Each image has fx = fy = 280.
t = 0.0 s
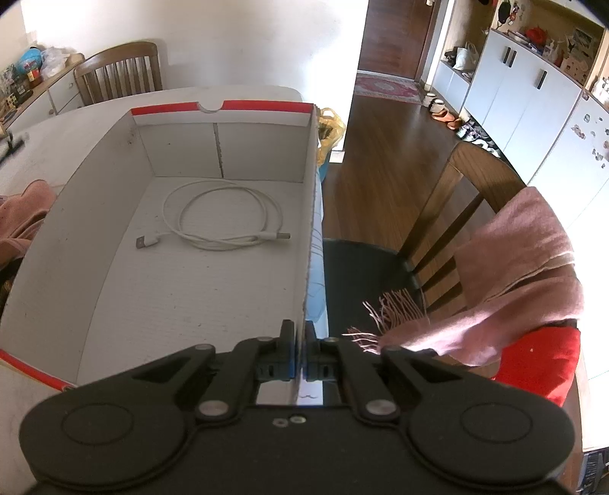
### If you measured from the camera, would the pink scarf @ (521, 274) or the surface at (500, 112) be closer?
pink scarf @ (521, 274)

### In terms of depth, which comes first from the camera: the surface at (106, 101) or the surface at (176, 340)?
surface at (176, 340)

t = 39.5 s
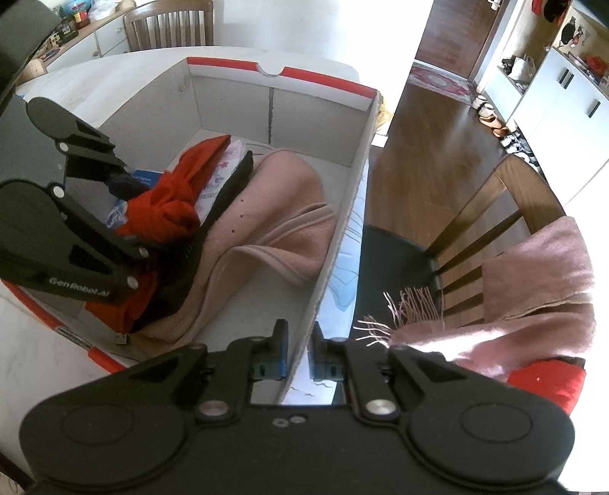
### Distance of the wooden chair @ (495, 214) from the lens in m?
1.328

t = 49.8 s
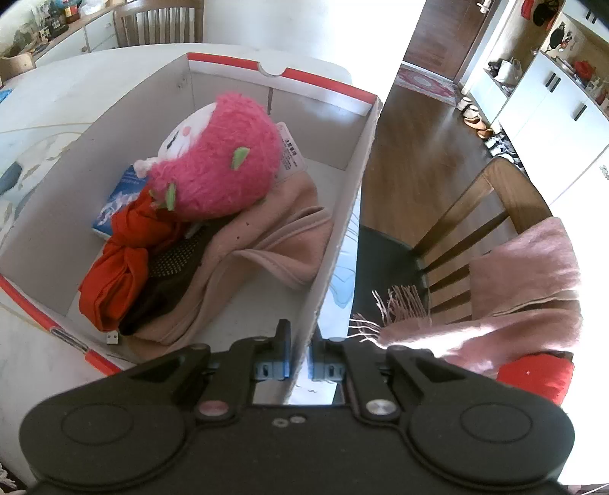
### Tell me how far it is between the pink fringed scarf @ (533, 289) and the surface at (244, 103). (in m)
0.432

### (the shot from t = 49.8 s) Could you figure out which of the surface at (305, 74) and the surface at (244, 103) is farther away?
surface at (305, 74)

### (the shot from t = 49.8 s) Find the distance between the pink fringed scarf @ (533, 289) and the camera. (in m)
0.310

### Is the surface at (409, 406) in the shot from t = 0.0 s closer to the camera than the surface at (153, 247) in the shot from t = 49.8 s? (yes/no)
yes

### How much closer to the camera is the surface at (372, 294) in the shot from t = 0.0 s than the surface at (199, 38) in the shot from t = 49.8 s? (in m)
0.222

